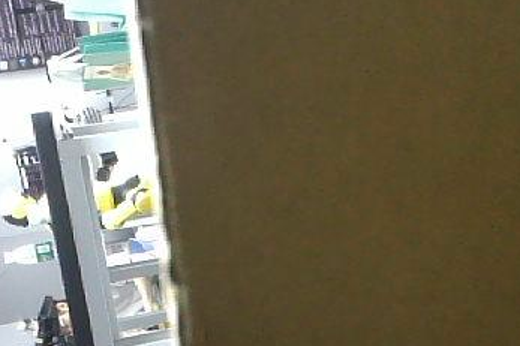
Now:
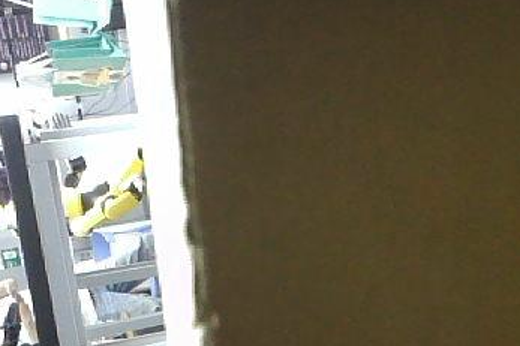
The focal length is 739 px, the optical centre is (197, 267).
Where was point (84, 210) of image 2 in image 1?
[116, 203]
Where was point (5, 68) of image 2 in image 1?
[37, 63]
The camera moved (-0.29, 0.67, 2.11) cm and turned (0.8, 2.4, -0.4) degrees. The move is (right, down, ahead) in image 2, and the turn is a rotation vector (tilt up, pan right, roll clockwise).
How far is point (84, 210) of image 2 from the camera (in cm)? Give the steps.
Match in image 1: (116, 203)
Lens distortion: small
Without the rotation = (116, 203) rotated by (-0.8, -2.4, 0.4) degrees = (85, 212)
Shift in y = 212 - 210 = 2 px, too small to triangulate
Depth by eye ≈ 334.4 cm
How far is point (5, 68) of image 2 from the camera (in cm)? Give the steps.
Match in image 1: (37, 63)
Lens distortion: small
Without the rotation = (37, 63) rotated by (-0.8, -2.4, 0.4) degrees = (6, 71)
Shift in y = 71 - 68 = 3 px, too small to triangulate
Depth by eye ≈ 465.0 cm
